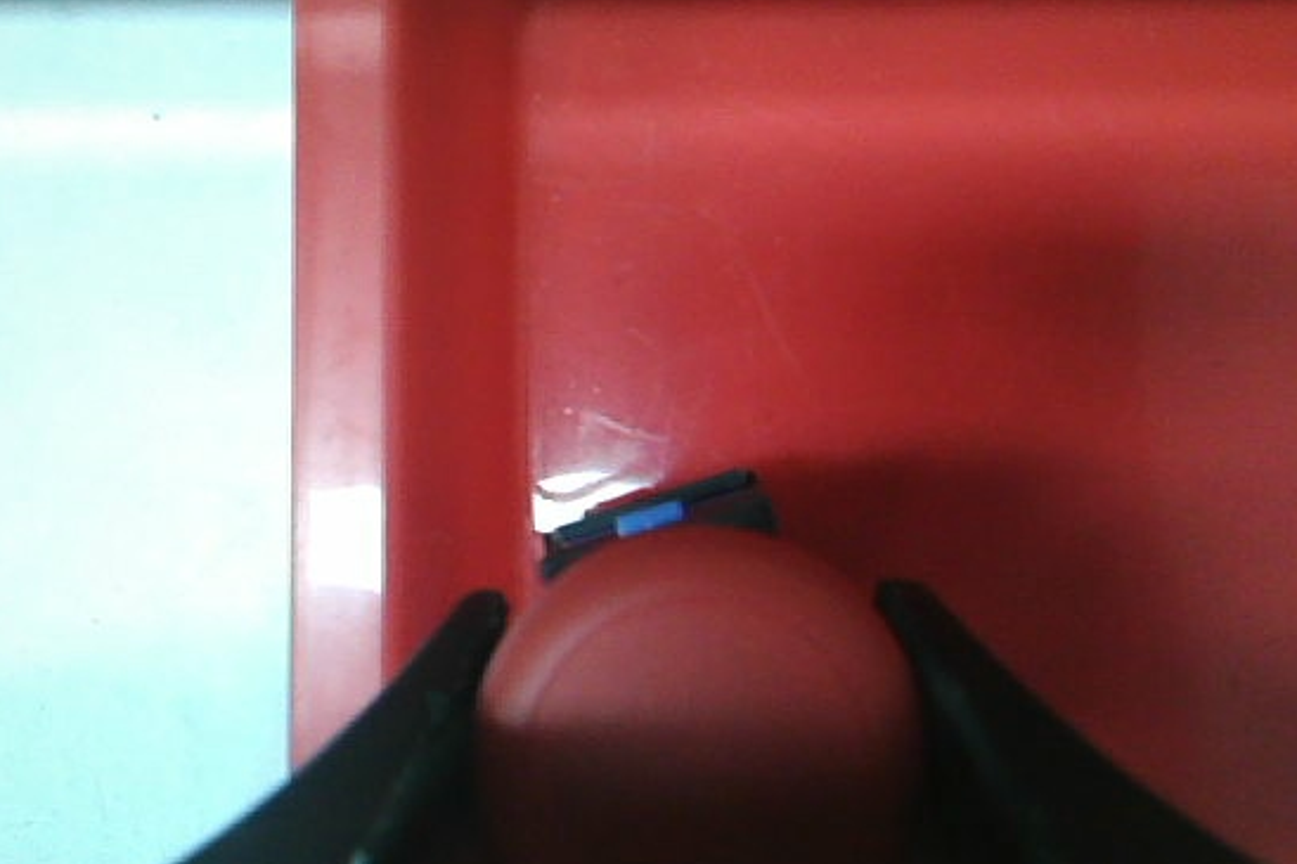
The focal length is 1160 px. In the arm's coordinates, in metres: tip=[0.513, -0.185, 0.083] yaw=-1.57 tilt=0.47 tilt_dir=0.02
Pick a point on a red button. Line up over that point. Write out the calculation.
Red button: pixel (697, 744)
Where the gripper would land: (718, 681)
Gap right in the picture ≈ -0.002 m
Gap up in the picture ≈ 0.000 m
Picture right, in the arm's axes = (cos(yaw), sin(yaw)) = (cos(-1.57), sin(-1.57)) = (0.001, -1.000)
Picture up, in the arm's axes = (-sin(yaw), cos(yaw)) = (1.000, 0.001)
Move = gap right × picture right + gap up × picture up = -0.002 × (0.001, -1.000) + 0.000 × (1.000, 0.001) = (0.000, 0.002) m
Goal = tip + move = (0.513, -0.185) + (0.000, 0.002) = (0.513, -0.183) m
Distance to move = √(0.000² + 0.002²) = 0.002 m
Already lined up (within 0.02 m)? 0.002 < 0.02, so yes
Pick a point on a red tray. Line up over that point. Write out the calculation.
Red tray: pixel (1004, 247)
Where the gripper would land: (718, 681)
Gap right in the picture ≈ 0.044 m
Gap up in the picture ≈ 0.055 m
Picture right, in the arm's axes = (cos(yaw), sin(yaw)) = (cos(-1.57), sin(-1.57)) = (0.001, -1.000)
Picture up, in the arm's axes = (-sin(yaw), cos(yaw)) = (1.000, 0.001)
Move = gap right × picture right + gap up × picture up = 0.044 × (0.001, -1.000) + 0.055 × (1.000, 0.001) = (0.055, -0.044) m
Goal = tip + move = (0.513, -0.185) + (0.055, -0.044) = (0.568, -0.229) m
Distance to move = √(0.055² + (-0.044)²) = 0.070 m
Already lined up (within 0.02 m)? 0.070 ≥ 0.02, so no
